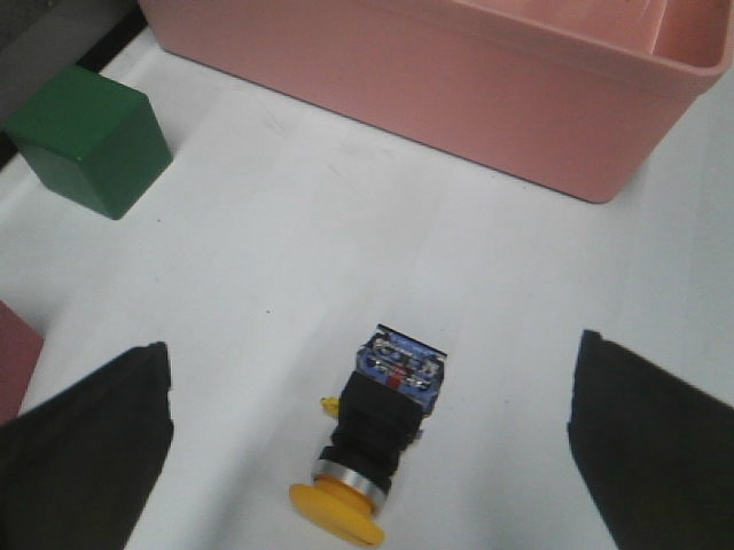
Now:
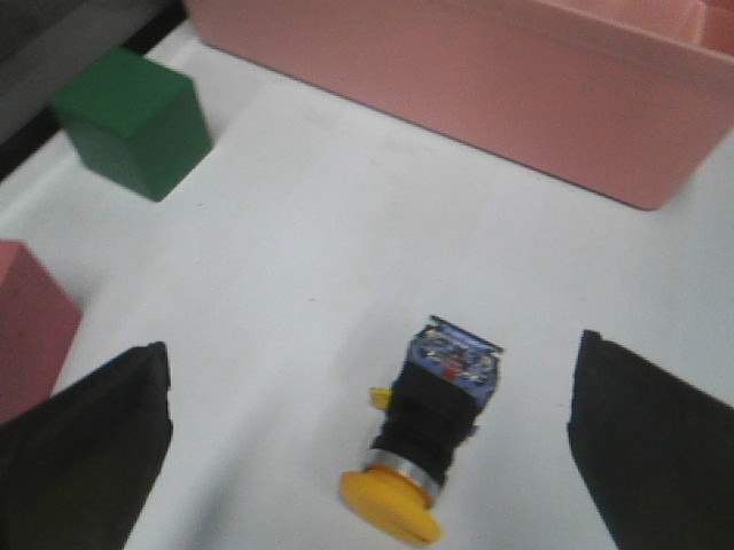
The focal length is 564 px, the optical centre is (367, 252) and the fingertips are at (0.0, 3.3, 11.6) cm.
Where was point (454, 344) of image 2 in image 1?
[400, 352]
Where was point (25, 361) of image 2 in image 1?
out of view
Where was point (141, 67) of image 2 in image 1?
[94, 86]
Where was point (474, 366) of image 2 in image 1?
[418, 372]
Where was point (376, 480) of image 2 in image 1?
[322, 491]
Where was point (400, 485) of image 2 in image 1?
[345, 494]
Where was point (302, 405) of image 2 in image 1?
[258, 418]
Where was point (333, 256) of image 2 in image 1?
[289, 266]
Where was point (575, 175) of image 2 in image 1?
[528, 172]
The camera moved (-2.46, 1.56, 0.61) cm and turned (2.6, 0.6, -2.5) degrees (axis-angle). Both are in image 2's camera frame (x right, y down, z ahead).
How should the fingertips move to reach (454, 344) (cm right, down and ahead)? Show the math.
In image 1: (400, 352)
Lens distortion: small
Corrected for the turn = (400, 352) rotated by (-2.6, -0.6, 2.5) degrees = (389, 380)
Parallax in x = 389 − 454 = -65 px
Pixels from centre = 389 − 367 = 22 px
Depth = (focal length × move right − pixels from centre × move ahead) ÷ parallax = (564 × (-2.46) − 22 × 0.61) ÷ (-65) = (-1387.44 − 13.42) ÷ (-65) = -1400.86 ÷ (-65) = 21.6 cm
Right of the camera = (x − centre x) × depth ÷ focal length = (454 − 367) × 21.6 ÷ 564 = 3.3 cm
Down from the camera = (y − centre y) × depth ÷ focal length = (344 − 252) × 21.6 ÷ 564 = 3.5 cm
Offset = (right, down, depth) − fingertips = (3.3, 3.5, 21.6) − (0.0, 3.3, 11.6) = (3.3, 0.2, 10.0) cm
Would the fingertips close on that exact spot? no
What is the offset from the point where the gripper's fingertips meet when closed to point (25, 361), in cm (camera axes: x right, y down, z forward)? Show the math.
In image 1: out of view, so can't triangulate
Estimated depth ≈ 20.9 cm
Right of the camera ≈ -12.5 cm
Down from the camera ≈ 4.0 cm
Offset = (right, down, depth) − fingertips = (-12.5, 4.0, 20.9) − (0.0, 3.3, 11.6) = (-12.5, 0.7, 9.3) cm
Would the fingertips close on that exact spot? no
